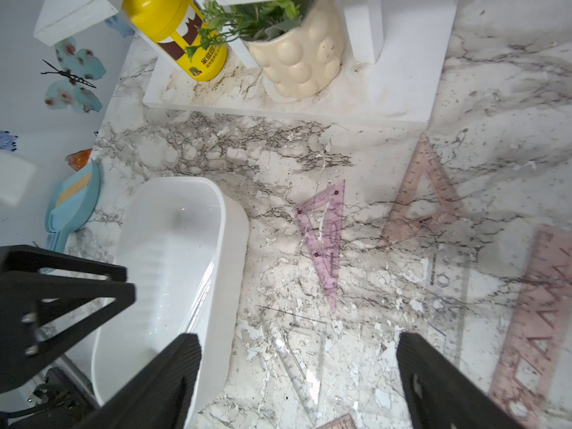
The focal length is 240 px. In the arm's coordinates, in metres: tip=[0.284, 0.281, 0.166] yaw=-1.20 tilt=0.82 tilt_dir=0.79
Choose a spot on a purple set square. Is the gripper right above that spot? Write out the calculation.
Purple set square: at (324, 237)
Spot straight below the gripper: (357, 311)
Error right in the picture ~ -0.030 m
Error up in the picture ~ 0.070 m
Picture right, in the arm's axes = (cos(yaw), sin(yaw)) = (cos(-1.20), sin(-1.20)) = (0.362, -0.932)
Picture up, in the arm's axes = (-sin(yaw), cos(yaw)) = (0.932, 0.362)
Move = error right * picture right + error up * picture up = -0.030 * (0.362, -0.932) + 0.070 * (0.932, 0.362) = (0.054, 0.053) m
Target = tip + move = (0.284, 0.281) + (0.054, 0.053) = (0.338, 0.334) m
Distance to move = sqrt(0.054**2 + 0.053**2) = 0.076 m
Lined up (within 0.02 m)? 0.076 >= 0.02, so no
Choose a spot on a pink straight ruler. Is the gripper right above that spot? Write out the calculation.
Pink straight ruler: at (541, 316)
Spot straight below the gripper: (357, 311)
Error right in the picture ~ 0.137 m
Error up in the picture ~ 0.002 m
Picture right, in the arm's axes = (cos(yaw), sin(yaw)) = (cos(-1.20), sin(-1.20)) = (0.362, -0.932)
Picture up, in the arm's axes = (-sin(yaw), cos(yaw)) = (0.932, 0.362)
Move = error right * picture right + error up * picture up = 0.137 * (0.362, -0.932) + 0.002 * (0.932, 0.362) = (0.051, -0.127) m
Target = tip + move = (0.284, 0.281) + (0.051, -0.127) = (0.335, 0.154) m
Distance to move = sqrt(0.051**2 + (-0.127)**2) = 0.137 m
Lined up (within 0.02 m)? 0.137 >= 0.02, so no
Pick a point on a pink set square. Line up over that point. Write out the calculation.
Pink set square: at (422, 200)
Spot straight below the gripper: (357, 311)
Error right in the picture ~ 0.068 m
Error up in the picture ~ 0.097 m
Picture right, in the arm's axes = (cos(yaw), sin(yaw)) = (cos(-1.20), sin(-1.20)) = (0.362, -0.932)
Picture up, in the arm's axes = (-sin(yaw), cos(yaw)) = (0.932, 0.362)
Move = error right * picture right + error up * picture up = 0.068 * (0.362, -0.932) + 0.097 * (0.932, 0.362) = (0.115, -0.028) m
Target = tip + move = (0.284, 0.281) + (0.115, -0.028) = (0.399, 0.253) m
Distance to move = sqrt(0.115**2 + (-0.028)**2) = 0.118 m
Lined up already (within 0.02 m)? 0.118 >= 0.02, so no
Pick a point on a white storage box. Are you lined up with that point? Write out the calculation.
White storage box: at (176, 237)
Spot straight below the gripper: (357, 311)
Error right in the picture ~ -0.244 m
Error up in the picture ~ 0.081 m
Picture right, in the arm's axes = (cos(yaw), sin(yaw)) = (cos(-1.20), sin(-1.20)) = (0.362, -0.932)
Picture up, in the arm's axes = (-sin(yaw), cos(yaw)) = (0.932, 0.362)
Move = error right * picture right + error up * picture up = -0.244 * (0.362, -0.932) + 0.081 * (0.932, 0.362) = (-0.013, 0.257) m
Target = tip + move = (0.284, 0.281) + (-0.013, 0.257) = (0.271, 0.538) m
Distance to move = sqrt((-0.013)**2 + 0.257**2) = 0.257 m
Lined up (within 0.02 m)? 0.257 >= 0.02, so no
